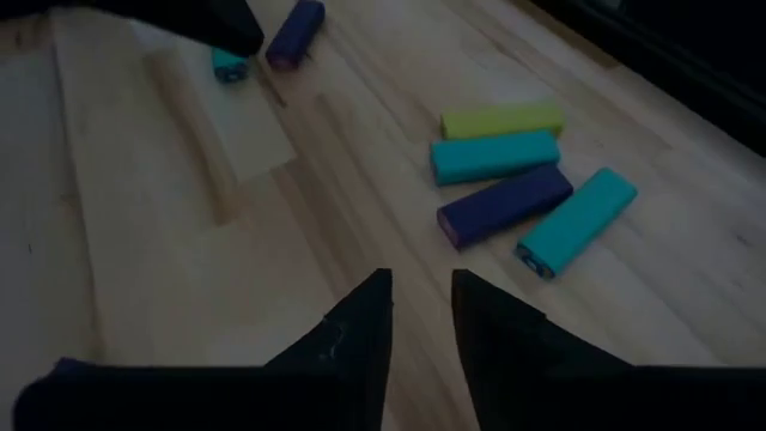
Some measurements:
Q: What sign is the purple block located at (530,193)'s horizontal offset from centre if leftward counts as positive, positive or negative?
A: negative
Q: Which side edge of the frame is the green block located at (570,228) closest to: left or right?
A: right
